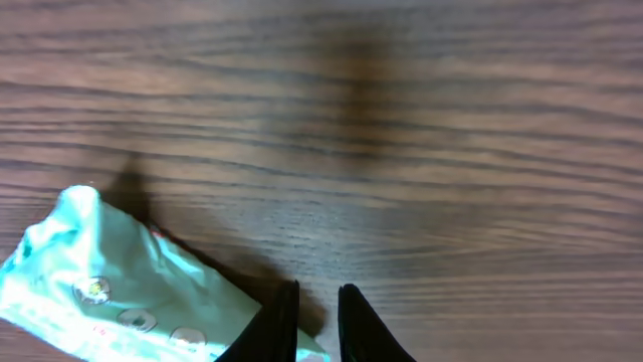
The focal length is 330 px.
With respect to the gripper tips, the lateral displacement of the teal packet at column 108, row 291 is 7.6 centimetres to the left.
The remaining forward travel before the fingers are even with the teal packet at column 108, row 291 is 1.7 centimetres.
